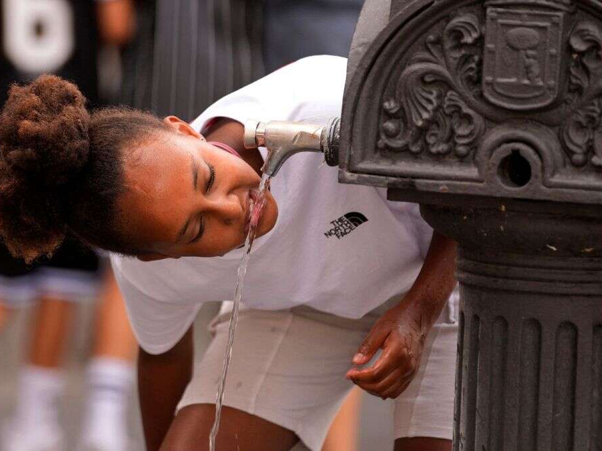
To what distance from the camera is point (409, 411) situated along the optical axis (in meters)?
4.91

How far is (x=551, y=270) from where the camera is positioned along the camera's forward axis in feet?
11.1

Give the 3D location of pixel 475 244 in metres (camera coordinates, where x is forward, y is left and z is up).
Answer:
(3.47, -0.24, -0.03)

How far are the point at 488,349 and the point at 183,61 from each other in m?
4.13

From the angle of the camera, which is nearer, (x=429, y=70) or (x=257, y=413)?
(x=429, y=70)

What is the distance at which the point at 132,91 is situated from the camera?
777 centimetres

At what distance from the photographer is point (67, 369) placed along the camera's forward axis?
10.1 meters

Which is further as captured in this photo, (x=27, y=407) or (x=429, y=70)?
(x=27, y=407)

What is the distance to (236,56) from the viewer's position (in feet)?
24.6

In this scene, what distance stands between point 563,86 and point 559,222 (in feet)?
0.82

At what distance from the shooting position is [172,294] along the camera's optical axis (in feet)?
16.1

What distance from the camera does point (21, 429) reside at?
8.03m

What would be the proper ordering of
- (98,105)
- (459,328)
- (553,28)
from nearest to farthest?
1. (553,28)
2. (459,328)
3. (98,105)

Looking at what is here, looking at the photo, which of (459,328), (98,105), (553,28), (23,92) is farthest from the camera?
(98,105)

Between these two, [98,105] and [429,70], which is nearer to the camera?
[429,70]

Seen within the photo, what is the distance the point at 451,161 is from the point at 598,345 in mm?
373

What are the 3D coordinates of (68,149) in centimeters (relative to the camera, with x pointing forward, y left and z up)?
(413, 38, 12)

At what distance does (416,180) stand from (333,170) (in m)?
1.27

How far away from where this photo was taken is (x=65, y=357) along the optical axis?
29.9 feet

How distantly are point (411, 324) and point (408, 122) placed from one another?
2.96 ft

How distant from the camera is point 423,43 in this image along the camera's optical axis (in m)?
3.22

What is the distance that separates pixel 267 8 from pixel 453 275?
324cm

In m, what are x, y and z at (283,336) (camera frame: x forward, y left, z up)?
(5.11, 0.03, -0.23)
